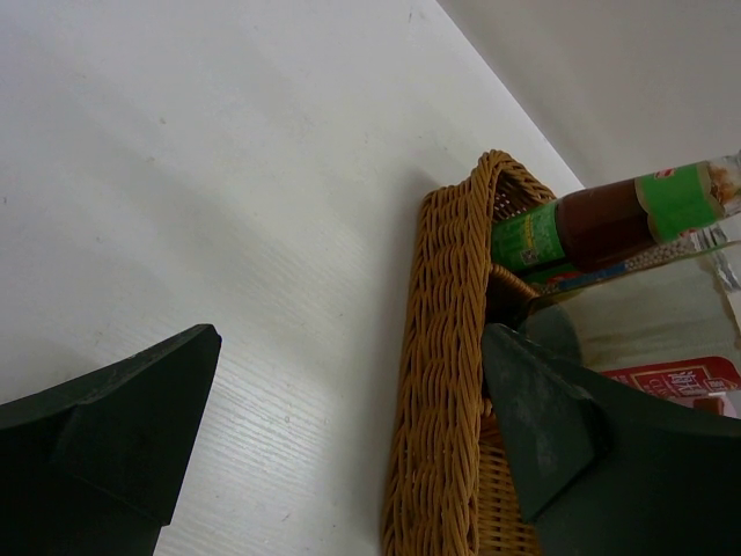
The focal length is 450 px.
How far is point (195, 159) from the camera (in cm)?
23.4
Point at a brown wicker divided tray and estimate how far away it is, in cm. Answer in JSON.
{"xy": [452, 500], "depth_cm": 21.2}
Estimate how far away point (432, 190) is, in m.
0.36
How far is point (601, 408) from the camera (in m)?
0.08
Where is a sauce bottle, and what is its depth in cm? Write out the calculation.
Position in the image: (593, 228)
Edge pixels: (611, 184), (629, 257)
Size in pixels = √((629 - 611)² + (257 - 184)²) = 75 px
True size ≈ 4.4 cm
Distance = focal length · true size / size in pixels = 450 · 4.4 / 75 = 26.4 cm
